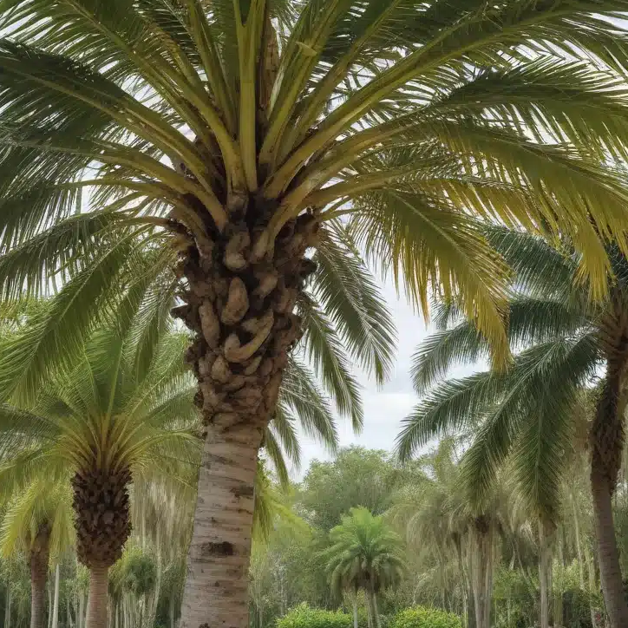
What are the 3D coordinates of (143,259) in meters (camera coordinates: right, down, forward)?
(-1.99, -0.63, 10.48)

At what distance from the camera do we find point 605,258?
8236 mm

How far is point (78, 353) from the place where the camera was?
10.4 metres

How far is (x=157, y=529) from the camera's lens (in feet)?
81.4

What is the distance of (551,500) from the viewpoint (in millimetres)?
16254

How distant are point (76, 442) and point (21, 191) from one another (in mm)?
7968

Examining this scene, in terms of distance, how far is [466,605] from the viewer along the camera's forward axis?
142 feet

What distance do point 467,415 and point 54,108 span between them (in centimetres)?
1293

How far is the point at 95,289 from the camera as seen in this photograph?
32.1 ft

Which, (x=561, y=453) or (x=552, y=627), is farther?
(x=552, y=627)

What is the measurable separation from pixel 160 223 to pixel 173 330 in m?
9.11

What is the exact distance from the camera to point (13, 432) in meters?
15.9

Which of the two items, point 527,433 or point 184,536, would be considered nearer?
point 527,433

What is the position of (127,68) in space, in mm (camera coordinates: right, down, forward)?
(-1593, -2085, 7668)

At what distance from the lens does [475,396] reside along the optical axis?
18081 mm

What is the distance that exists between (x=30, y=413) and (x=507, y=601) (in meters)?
43.5

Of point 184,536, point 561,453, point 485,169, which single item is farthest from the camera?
point 184,536

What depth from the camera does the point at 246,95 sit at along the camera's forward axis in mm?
6785

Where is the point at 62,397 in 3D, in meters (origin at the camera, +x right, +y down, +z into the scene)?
(-4.13, 1.37, 14.58)

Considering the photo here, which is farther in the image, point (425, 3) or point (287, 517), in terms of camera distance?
point (287, 517)

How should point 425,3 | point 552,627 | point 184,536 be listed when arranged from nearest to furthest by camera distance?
point 425,3
point 184,536
point 552,627

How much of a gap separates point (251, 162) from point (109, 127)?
201 centimetres

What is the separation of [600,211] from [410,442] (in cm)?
1185
